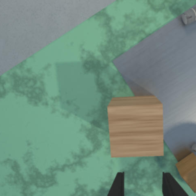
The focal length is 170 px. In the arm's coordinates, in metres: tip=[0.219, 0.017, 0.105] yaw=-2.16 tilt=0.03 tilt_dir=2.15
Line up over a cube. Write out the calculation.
Cube: pixel (136, 126)
Going straight down, the gripper lands at: (137, 137)
Gap right in the image ≈ -0.001 m
Gap up in the image ≈ 0.012 m
Image right, in the arm's axes = (cos(yaw), sin(yaw)) = (cos(-2.16), sin(-2.16)) = (-0.556, -0.831)
Image up, in the arm's axes = (-sin(yaw), cos(yaw)) = (0.831, -0.556)
Move = gap right × image right + gap up × image up = -0.001 × (-0.556, -0.831) + 0.012 × (0.831, -0.556) = (0.011, -0.006) m
Goal = tip + move = (0.219, 0.017) + (0.011, -0.006) = (0.230, 0.011) m
Distance to move = √(0.011² + (-0.006)²) = 0.013 m
Lined up to begin with (within 0.02 m)? 0.013 < 0.02, so yes
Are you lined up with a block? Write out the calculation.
Block: pixel (194, 172)
Going straight down, the gripper lands at: (137, 137)
Gap right in the image ≈ 0.073 m
Gap up in the image ≈ -0.057 m
Image right, in the arm's axes = (cos(yaw), sin(yaw)) = (cos(-2.16), sin(-2.16)) = (-0.556, -0.831)
Image up, in the arm's axes = (-sin(yaw), cos(yaw)) = (0.831, -0.556)
Move = gap right × image right + gap up × image up = 0.073 × (-0.556, -0.831) + (-0.057) × (0.831, -0.556) = (-0.088, -0.029) m
Goal = tip + move = (0.219, 0.017) + (-0.088, -0.029) = (0.131, -0.012) m
Distance to move = √((-0.088)² + (-0.029)²) = 0.093 m
Lined up (within 0.02 m)? 0.093 ≥ 0.02, so no
